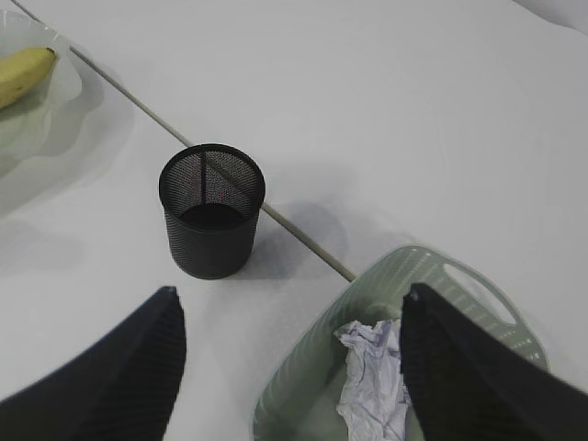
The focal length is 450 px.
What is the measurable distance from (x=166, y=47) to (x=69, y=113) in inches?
5.88

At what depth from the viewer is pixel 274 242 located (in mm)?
450

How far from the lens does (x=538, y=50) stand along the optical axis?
680 millimetres

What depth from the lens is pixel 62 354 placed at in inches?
14.56

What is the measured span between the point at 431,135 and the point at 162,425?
0.516 m

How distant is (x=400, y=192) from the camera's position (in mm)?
508

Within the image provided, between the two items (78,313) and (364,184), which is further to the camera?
(364,184)

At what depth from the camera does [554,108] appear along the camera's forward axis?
0.617 meters

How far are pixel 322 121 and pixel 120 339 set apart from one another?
478 millimetres

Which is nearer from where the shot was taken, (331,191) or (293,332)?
(293,332)

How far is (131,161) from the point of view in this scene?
475mm

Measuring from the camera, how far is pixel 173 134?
1.645 feet

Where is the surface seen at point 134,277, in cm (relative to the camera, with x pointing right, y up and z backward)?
(-14.6, -6.7, -41.1)

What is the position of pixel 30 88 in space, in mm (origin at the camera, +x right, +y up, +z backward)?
(-277, 119, -474)

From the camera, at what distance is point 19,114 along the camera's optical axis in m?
0.480

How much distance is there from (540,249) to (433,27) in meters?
0.363

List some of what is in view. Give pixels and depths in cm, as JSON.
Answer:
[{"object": "plate", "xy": [33, 119], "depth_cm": 47.9}]

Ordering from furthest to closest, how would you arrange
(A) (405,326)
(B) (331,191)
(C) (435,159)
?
(C) (435,159), (B) (331,191), (A) (405,326)
